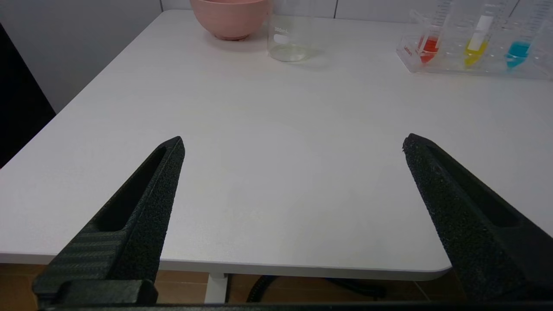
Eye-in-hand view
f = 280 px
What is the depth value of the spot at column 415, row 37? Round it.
About 0.54 m.
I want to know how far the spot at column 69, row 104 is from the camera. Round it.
Close to 0.35 m.
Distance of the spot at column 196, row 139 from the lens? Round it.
Close to 0.32 m.
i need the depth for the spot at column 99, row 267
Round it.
0.06 m, roughly.
